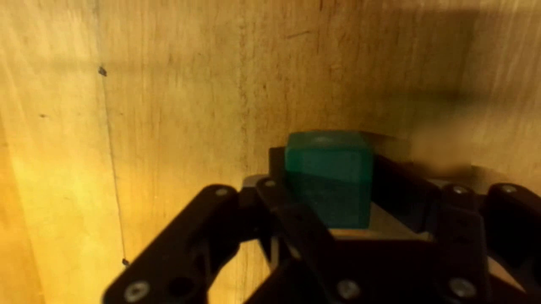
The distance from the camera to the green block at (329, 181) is 5.6 in.
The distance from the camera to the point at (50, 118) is 8.3 in.
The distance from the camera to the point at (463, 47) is 6.0 in.
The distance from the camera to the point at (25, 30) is 7.7 in.
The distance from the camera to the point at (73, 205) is 9.1 in.
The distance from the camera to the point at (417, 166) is 6.9 in.
